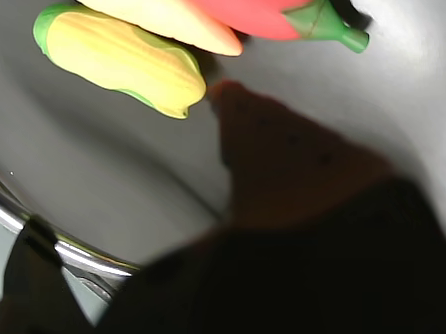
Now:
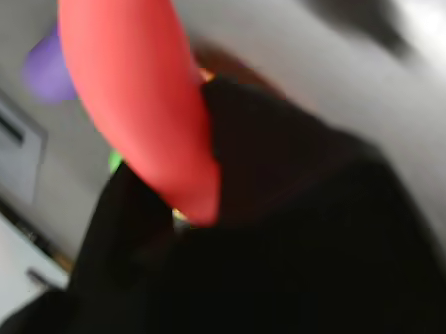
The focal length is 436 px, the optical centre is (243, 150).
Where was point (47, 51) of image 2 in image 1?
out of view
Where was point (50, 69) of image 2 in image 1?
out of view
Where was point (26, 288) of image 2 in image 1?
out of view
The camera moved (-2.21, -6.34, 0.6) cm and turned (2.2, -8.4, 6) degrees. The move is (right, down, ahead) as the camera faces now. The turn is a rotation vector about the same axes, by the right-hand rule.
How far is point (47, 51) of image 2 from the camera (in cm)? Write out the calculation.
Match in image 1: out of view, so can't triangulate
Depth ≈ 23.0 cm
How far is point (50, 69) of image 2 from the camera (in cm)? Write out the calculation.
Match in image 1: out of view, so can't triangulate
Depth ≈ 23.3 cm
